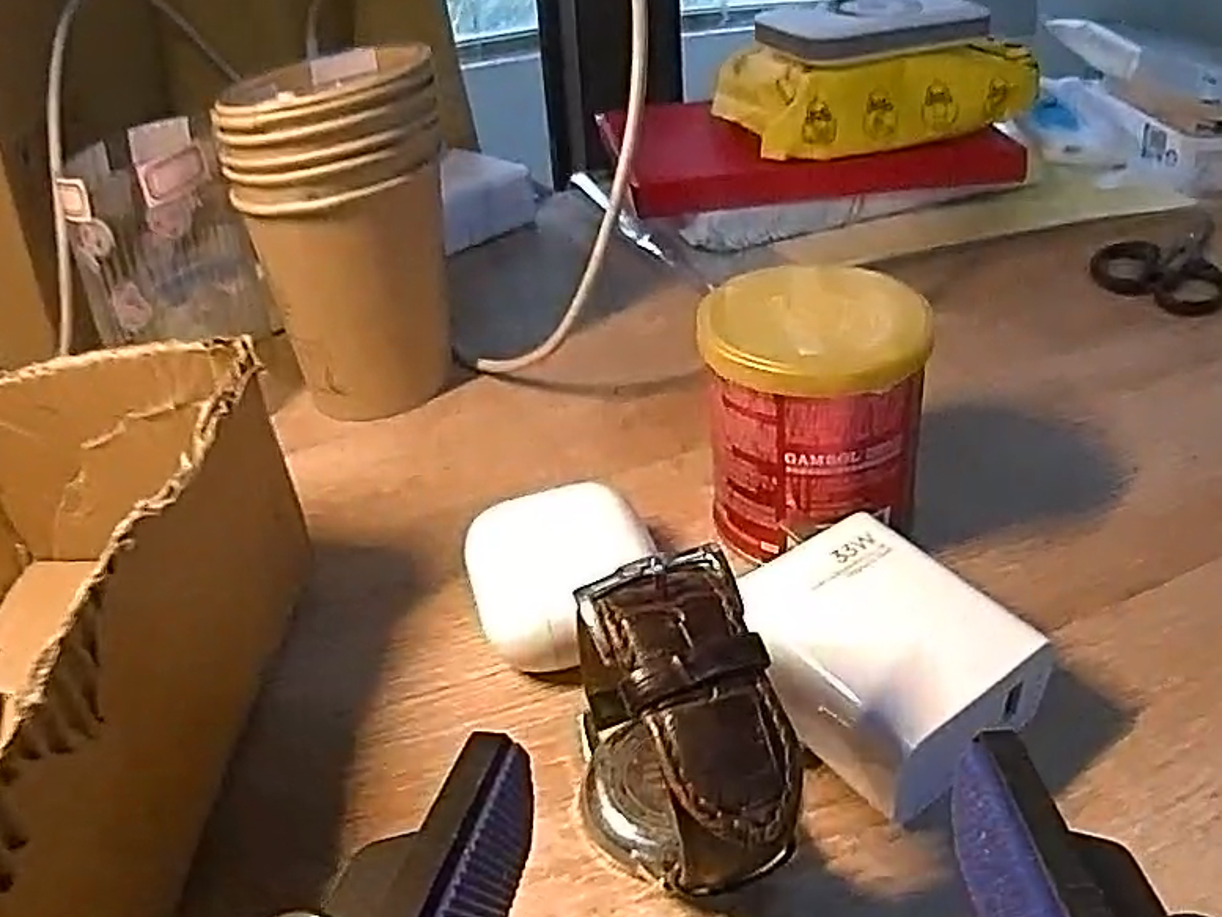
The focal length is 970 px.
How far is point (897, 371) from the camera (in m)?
0.21
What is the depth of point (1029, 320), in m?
0.35
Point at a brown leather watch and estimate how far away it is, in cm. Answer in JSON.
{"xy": [689, 727], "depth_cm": 13.7}
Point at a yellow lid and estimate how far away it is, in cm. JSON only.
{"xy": [802, 329], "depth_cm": 22.2}
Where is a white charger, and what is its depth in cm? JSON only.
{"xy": [898, 662], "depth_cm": 18.5}
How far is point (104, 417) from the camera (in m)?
0.22
